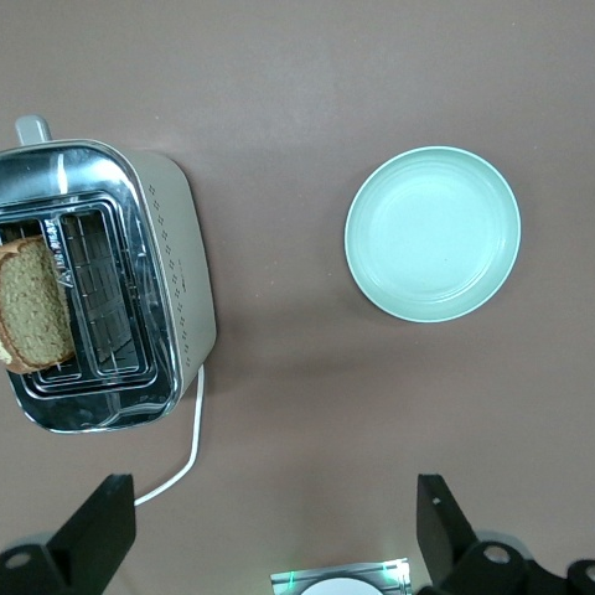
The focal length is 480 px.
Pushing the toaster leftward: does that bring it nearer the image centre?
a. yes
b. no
b
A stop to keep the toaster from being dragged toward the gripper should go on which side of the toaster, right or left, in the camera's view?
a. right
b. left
a
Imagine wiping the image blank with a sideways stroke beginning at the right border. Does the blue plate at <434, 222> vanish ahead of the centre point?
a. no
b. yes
b
